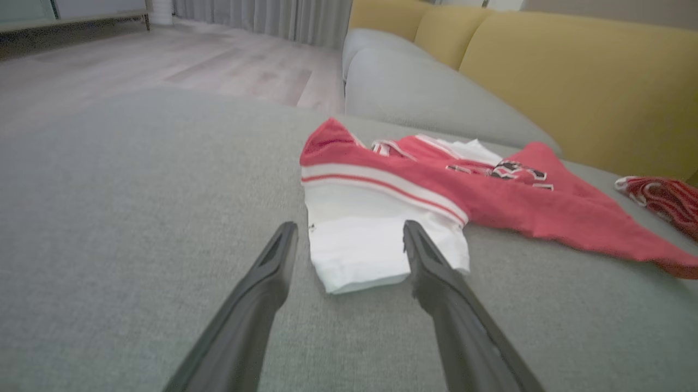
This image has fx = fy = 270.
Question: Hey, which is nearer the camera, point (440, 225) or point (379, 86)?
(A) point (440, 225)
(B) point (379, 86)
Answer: A

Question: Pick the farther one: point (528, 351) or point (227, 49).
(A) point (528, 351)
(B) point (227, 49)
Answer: B

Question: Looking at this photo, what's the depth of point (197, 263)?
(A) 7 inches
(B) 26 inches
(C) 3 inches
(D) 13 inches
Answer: A

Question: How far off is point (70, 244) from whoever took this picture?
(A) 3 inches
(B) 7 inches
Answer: B

